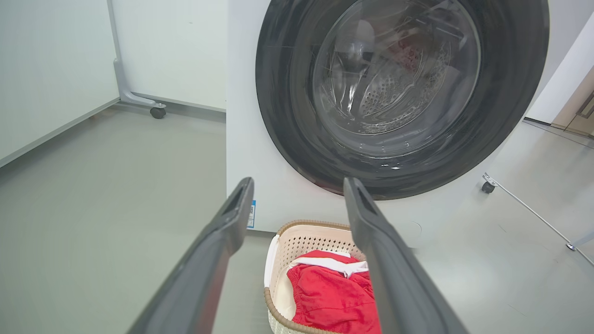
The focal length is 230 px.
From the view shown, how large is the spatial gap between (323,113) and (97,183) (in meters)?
0.66

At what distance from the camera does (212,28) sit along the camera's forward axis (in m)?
0.82

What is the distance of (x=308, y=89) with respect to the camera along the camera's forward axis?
0.43 m

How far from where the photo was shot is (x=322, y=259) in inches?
20.78

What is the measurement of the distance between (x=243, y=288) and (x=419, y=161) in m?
0.48

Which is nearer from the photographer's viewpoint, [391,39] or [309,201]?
[391,39]

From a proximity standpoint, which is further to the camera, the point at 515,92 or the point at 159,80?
the point at 159,80

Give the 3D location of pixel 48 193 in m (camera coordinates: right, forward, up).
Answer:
(-0.654, 0.561, -0.046)

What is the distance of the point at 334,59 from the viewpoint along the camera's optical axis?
42.0 cm

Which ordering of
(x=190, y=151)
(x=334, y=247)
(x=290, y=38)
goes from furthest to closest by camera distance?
1. (x=190, y=151)
2. (x=334, y=247)
3. (x=290, y=38)

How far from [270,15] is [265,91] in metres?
0.12

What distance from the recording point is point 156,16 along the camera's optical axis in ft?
2.65

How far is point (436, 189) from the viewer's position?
1.861 feet

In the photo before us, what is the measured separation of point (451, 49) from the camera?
404 millimetres

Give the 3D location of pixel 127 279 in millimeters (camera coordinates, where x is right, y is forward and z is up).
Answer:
(-360, 465, -219)

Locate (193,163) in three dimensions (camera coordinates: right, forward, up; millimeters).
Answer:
(-369, 796, 43)

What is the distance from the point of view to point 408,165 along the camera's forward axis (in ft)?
1.64

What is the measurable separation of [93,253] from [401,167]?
71.0cm

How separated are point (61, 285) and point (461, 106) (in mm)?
864

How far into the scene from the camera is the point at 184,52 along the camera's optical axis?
87.6 centimetres

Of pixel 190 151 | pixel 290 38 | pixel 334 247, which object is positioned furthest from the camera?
pixel 190 151

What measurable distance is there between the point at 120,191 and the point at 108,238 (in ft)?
0.53

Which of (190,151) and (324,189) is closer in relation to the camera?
(324,189)
